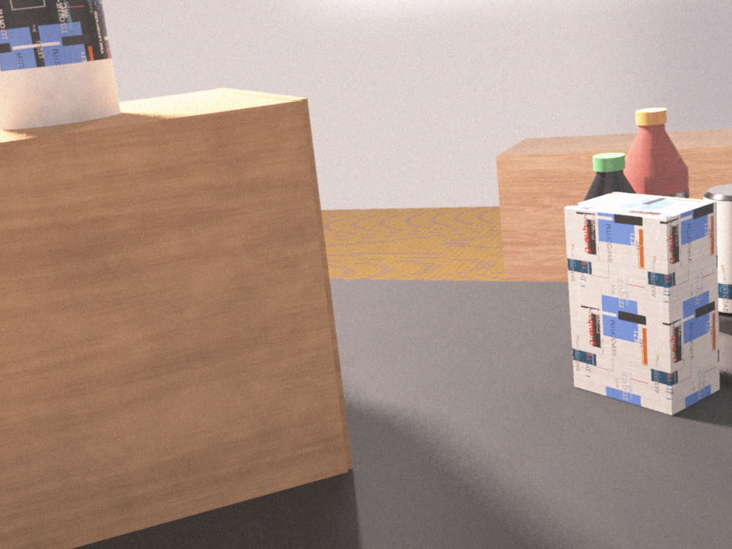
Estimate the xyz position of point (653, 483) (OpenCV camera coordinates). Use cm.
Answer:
(19.4, 14.1, 65.4)

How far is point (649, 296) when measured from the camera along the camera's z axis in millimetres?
741

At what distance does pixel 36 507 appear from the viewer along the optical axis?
2.099 feet

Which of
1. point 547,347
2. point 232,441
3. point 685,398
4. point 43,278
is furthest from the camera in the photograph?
point 547,347

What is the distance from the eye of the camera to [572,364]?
880 millimetres

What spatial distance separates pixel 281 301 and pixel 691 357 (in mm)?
328

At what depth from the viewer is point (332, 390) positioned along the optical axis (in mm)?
701

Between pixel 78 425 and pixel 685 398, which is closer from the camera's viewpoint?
pixel 78 425

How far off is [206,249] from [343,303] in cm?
50.9

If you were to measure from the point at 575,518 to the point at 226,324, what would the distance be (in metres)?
0.263

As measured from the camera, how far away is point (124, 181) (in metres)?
0.618

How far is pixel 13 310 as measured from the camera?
1.997 ft

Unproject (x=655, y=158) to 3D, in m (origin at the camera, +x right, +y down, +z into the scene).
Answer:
(0.289, -0.116, 0.963)

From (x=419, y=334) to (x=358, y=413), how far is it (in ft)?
0.655

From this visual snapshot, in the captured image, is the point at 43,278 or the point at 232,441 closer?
the point at 43,278

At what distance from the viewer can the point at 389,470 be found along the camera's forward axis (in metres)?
0.715

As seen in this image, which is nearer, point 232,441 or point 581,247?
point 232,441

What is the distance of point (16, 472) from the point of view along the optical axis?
0.630 meters

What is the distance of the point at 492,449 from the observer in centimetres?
72.9

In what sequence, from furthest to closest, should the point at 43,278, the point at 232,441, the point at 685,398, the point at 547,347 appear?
the point at 547,347 → the point at 685,398 → the point at 232,441 → the point at 43,278

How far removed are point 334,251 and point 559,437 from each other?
4.351 m

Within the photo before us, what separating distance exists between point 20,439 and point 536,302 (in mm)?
611

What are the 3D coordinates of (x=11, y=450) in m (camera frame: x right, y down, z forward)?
(-0.230, 0.114, 0.626)
